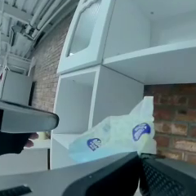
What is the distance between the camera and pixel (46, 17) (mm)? 1930 millimeters.
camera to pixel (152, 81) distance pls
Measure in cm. 40.1 centimeters.
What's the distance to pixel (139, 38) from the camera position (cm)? 42.7 centimeters.
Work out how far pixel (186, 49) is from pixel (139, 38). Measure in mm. 306 millimeters.
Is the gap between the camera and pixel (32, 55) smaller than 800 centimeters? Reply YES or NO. YES.
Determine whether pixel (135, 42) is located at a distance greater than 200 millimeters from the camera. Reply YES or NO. YES.
